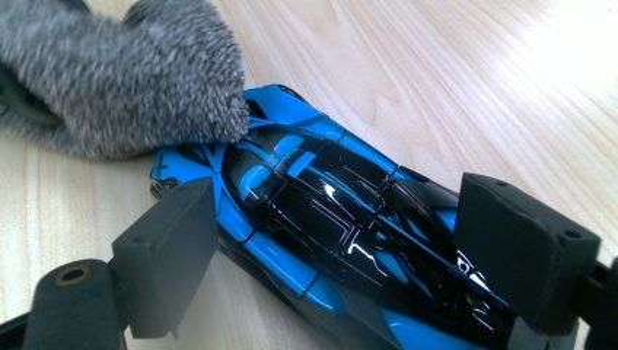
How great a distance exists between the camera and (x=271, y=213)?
103 mm

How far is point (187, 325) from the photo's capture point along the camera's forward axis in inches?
4.28

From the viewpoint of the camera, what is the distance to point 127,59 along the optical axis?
0.341 feet

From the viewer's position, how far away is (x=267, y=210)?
10.4cm

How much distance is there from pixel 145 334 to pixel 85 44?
0.313ft

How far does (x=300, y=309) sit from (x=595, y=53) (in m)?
0.254

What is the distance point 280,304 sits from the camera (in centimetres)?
11.4

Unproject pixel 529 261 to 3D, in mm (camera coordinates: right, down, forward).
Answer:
(46, 18, 65)

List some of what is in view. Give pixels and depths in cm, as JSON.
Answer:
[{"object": "toy car", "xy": [343, 225], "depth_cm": 10.0}]

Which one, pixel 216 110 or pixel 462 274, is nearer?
pixel 462 274

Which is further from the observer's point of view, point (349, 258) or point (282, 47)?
point (282, 47)

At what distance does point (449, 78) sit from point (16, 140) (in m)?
0.225

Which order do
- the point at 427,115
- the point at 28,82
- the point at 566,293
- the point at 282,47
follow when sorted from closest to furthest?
the point at 566,293, the point at 28,82, the point at 427,115, the point at 282,47

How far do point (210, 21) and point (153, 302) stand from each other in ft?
0.308

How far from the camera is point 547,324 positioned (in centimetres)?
6.4

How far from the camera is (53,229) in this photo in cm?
12.3

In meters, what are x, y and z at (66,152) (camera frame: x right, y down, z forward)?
(-0.107, -0.010, 0.139)

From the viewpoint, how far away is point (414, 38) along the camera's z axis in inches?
8.06
